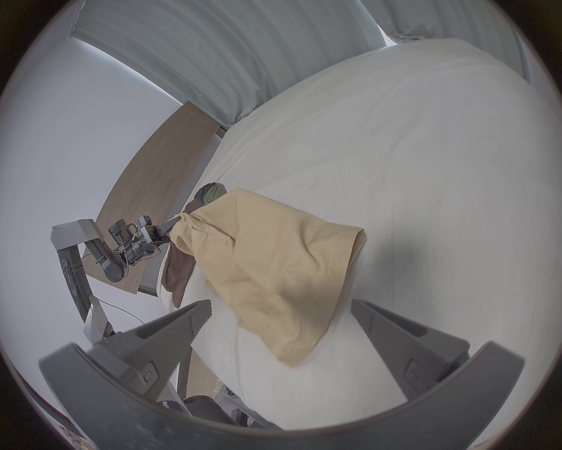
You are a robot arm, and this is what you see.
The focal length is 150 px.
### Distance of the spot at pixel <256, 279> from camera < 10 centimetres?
No

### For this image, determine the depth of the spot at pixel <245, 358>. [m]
Roughly 0.215 metres

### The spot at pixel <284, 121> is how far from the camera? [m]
Roughly 0.540 metres

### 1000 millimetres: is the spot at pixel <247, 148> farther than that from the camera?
No

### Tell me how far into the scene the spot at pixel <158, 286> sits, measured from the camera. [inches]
Roughly 27.3 inches

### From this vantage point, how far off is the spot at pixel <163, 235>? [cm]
Roughly 34.8 centimetres

